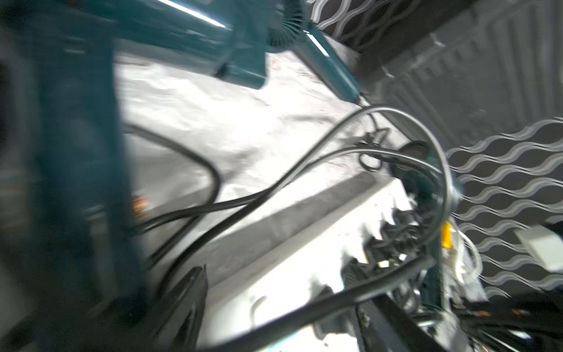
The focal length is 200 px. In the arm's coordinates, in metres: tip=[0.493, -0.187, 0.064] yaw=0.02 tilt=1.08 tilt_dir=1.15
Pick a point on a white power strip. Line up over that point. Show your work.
White power strip: at (274, 285)
Where the gripper would land: (230, 275)
Gap right in the picture ~ 0.027 m
Gap up in the picture ~ -0.006 m
Picture right, in the arm's axes = (cos(yaw), sin(yaw)) = (cos(0.02), sin(0.02)) = (1.000, 0.020)
Picture up, in the arm's axes = (-sin(yaw), cos(yaw)) = (-0.020, 1.000)
Move = gap right * picture right + gap up * picture up = 0.027 * (1.000, 0.020) + (-0.006) * (-0.020, 1.000) = (0.027, -0.005) m
Goal = tip + move = (0.493, -0.187) + (0.027, -0.005) = (0.520, -0.192) m
Distance to move = sqrt(0.027**2 + (-0.005)**2) = 0.027 m
Already lined up (within 0.02 m)? 0.027 >= 0.02, so no
